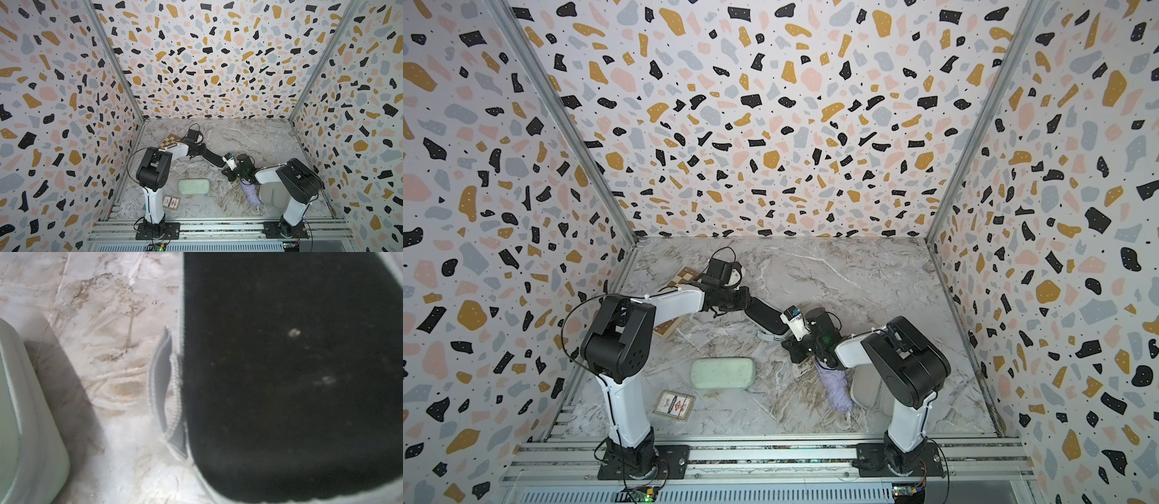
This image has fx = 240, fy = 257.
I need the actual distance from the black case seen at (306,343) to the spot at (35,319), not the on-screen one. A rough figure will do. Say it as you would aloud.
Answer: two hundred fifty-four millimetres
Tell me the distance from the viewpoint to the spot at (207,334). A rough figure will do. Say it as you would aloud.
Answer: one hundred seven millimetres
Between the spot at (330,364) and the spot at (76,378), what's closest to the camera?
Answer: the spot at (330,364)
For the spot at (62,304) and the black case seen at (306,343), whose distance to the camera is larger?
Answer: the spot at (62,304)
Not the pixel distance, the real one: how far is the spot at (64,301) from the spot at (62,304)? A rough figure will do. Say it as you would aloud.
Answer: three millimetres
